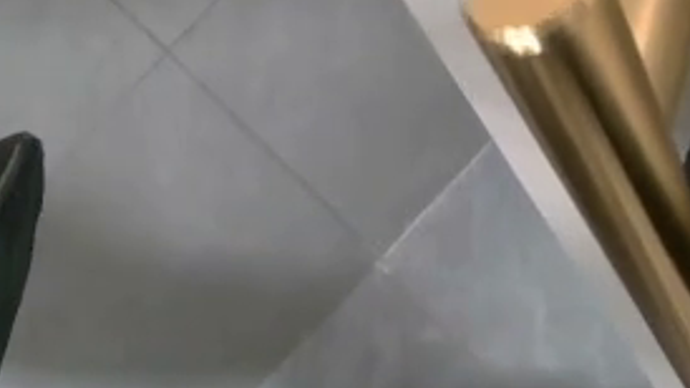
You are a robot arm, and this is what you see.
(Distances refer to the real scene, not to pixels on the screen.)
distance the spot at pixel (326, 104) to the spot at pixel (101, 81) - 21.3 cm.
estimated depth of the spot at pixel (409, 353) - 86.4 cm.
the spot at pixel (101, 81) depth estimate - 64.8 cm.
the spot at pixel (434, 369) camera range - 84.1 cm.
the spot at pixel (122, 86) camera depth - 65.9 cm.
